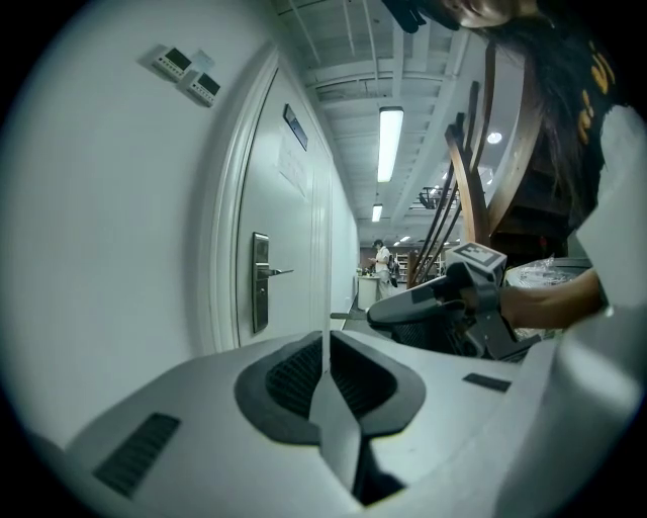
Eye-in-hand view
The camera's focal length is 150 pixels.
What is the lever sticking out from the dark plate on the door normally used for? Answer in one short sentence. It is used to open the door.
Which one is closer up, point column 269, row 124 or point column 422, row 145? Point column 269, row 124.
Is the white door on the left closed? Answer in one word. Yes
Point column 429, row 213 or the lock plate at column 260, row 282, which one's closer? The lock plate at column 260, row 282.
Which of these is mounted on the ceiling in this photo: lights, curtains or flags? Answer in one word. Lights
